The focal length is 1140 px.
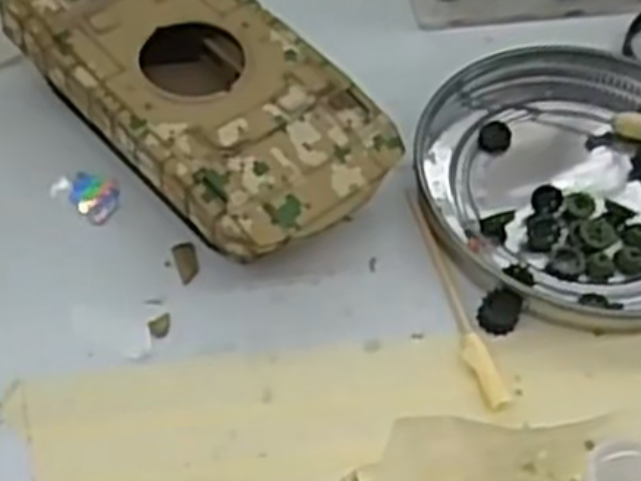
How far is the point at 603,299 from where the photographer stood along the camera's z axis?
0.849 ft

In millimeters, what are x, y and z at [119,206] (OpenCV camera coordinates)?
(-47, -8, 265)

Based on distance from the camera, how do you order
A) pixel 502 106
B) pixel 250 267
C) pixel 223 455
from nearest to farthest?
pixel 223 455 < pixel 250 267 < pixel 502 106

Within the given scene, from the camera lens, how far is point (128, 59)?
10.25 inches

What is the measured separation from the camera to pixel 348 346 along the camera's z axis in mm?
249

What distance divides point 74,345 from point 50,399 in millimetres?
14

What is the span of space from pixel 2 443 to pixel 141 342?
0.119 ft

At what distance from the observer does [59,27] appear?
264 millimetres

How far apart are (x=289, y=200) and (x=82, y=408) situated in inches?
2.44

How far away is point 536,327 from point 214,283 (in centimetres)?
7.1

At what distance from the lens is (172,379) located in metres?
0.239

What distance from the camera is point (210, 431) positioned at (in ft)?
0.765

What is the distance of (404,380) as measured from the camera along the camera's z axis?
245mm

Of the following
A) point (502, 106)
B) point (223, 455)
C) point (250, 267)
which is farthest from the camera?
point (502, 106)

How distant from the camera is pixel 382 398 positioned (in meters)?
0.242

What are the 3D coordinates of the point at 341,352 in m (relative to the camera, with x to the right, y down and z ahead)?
(0.004, 0.024, 0.248)

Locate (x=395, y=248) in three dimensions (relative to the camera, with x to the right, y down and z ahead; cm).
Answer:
(1.7, 0.2, 26.4)

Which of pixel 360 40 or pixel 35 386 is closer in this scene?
pixel 35 386

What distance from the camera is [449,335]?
0.823 ft

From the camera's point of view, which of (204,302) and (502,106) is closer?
(204,302)

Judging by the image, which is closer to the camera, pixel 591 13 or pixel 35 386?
pixel 35 386

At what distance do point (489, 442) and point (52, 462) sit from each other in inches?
3.44

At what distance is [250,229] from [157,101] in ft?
0.127
